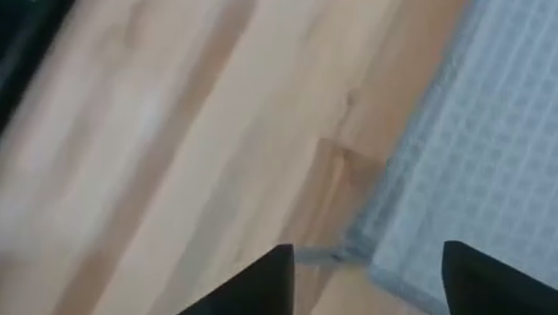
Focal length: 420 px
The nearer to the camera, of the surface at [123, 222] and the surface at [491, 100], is the surface at [491, 100].
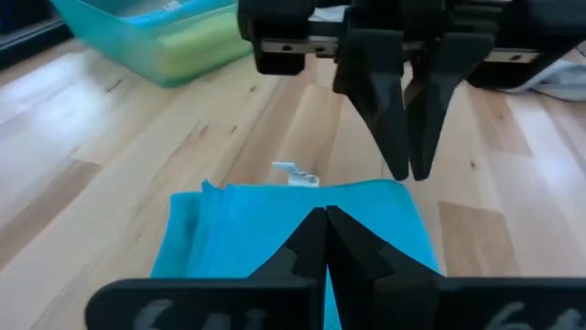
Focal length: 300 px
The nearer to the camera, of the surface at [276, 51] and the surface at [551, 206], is the surface at [276, 51].
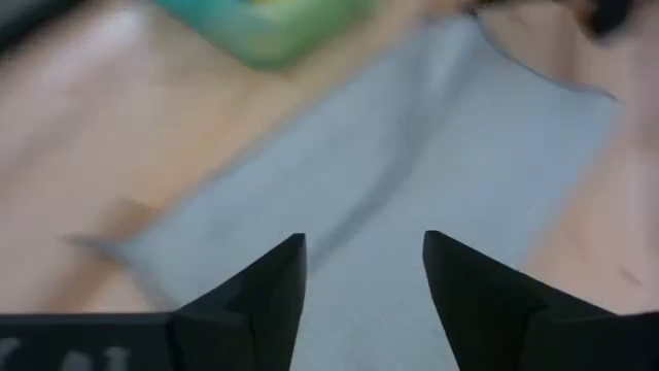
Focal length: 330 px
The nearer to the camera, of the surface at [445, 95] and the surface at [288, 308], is the surface at [288, 308].
